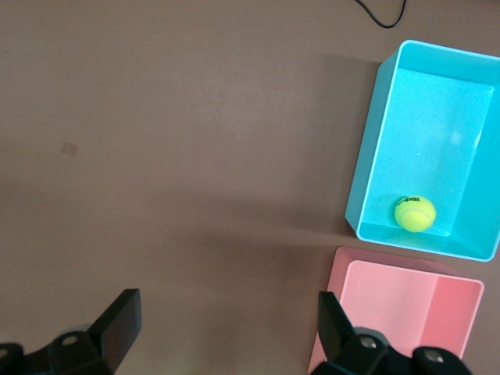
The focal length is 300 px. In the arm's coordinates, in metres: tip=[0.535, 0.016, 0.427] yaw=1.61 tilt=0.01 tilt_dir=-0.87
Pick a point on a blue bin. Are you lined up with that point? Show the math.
Blue bin: pixel (366, 168)
Spot straight below the gripper: (246, 192)
Offset right in the picture ≈ 0.207 m
Offset up in the picture ≈ 0.048 m
Picture right, in the arm's axes = (cos(yaw), sin(yaw)) = (cos(1.61), sin(1.61)) = (-0.039, 0.999)
Picture up, in the arm's axes = (-sin(yaw), cos(yaw)) = (-0.999, -0.039)
Move = offset right * picture right + offset up * picture up = 0.207 * (-0.039, 0.999) + 0.048 * (-0.999, -0.039) = (-0.056, 0.205) m
Goal = tip + move = (0.535, 0.016) + (-0.056, 0.205) = (0.479, 0.221) m
Length of the move = sqrt((-0.056)^2 + 0.205^2) = 0.213 m
Lined up (within 0.02 m)? 0.213 >= 0.02, so no
